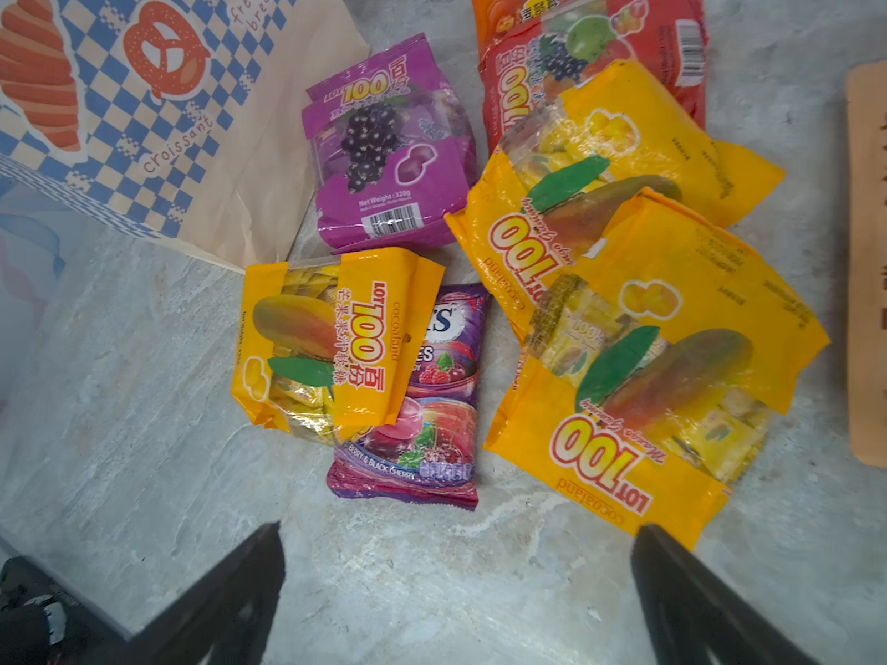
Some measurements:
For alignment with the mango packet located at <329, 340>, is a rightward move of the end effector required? No.
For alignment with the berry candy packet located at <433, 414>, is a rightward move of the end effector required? No.
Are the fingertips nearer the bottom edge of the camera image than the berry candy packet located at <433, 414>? Yes.
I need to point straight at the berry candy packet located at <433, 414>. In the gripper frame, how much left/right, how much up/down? Left: 26 mm / down: 88 mm.
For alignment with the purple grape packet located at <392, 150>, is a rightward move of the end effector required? No.
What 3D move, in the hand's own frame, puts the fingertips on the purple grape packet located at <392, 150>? Left: 63 mm / up: 76 mm / forward: 280 mm.
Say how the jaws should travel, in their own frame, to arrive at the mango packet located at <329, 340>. Left: 108 mm / down: 47 mm / forward: 195 mm.
